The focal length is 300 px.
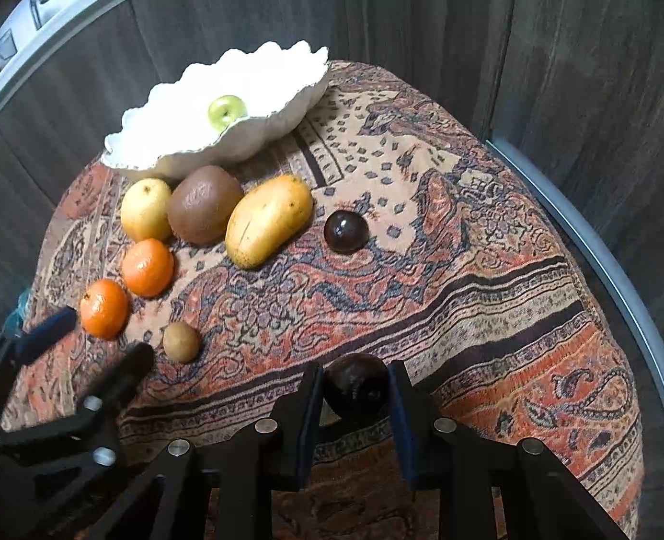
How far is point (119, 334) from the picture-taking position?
0.628ft

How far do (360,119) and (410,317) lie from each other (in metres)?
0.227

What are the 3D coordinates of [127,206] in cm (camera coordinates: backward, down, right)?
(-19.6, -5.5, -16.8)

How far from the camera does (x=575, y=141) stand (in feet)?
0.702

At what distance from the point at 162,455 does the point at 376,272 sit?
16.0 cm

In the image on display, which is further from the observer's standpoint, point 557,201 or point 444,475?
point 557,201

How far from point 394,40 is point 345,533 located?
0.668 m

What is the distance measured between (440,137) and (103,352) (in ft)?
1.200

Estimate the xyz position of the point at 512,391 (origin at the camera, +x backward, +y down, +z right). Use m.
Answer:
(-0.128, 0.064, 0.097)

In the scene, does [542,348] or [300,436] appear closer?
[300,436]

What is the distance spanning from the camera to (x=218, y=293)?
0.650 feet

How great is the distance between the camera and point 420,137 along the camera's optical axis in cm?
24.5

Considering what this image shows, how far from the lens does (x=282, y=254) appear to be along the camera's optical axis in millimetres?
208

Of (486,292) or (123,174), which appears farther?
(123,174)

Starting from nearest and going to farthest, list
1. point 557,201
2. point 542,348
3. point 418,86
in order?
point 542,348 < point 557,201 < point 418,86

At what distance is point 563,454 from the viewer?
0.095 m

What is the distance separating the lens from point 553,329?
15.0 cm

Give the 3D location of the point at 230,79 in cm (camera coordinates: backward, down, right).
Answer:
(-35.4, -28.2, -15.4)

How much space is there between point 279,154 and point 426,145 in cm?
14.0

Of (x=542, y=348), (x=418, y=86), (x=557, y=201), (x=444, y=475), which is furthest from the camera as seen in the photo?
(x=418, y=86)

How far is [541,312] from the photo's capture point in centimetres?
15.6

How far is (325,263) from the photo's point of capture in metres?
0.200

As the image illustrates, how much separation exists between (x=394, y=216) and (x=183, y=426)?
0.672 ft
